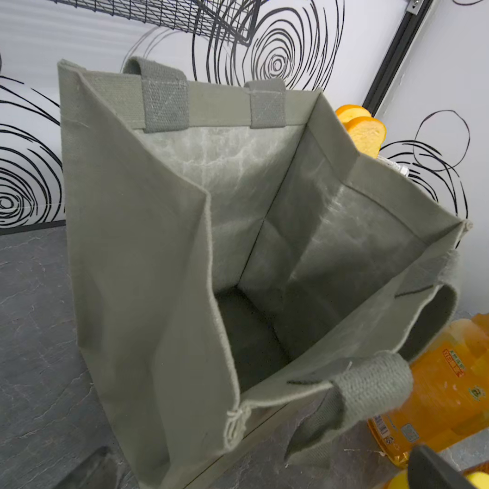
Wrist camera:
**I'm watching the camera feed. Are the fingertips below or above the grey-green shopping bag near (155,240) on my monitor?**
Below

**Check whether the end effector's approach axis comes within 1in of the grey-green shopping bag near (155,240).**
No

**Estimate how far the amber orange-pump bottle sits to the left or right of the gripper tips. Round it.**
8in right

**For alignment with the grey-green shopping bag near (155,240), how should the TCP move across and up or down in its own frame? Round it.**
2in left, 1in up

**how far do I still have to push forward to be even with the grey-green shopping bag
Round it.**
4in

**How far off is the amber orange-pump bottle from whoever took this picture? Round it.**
12in

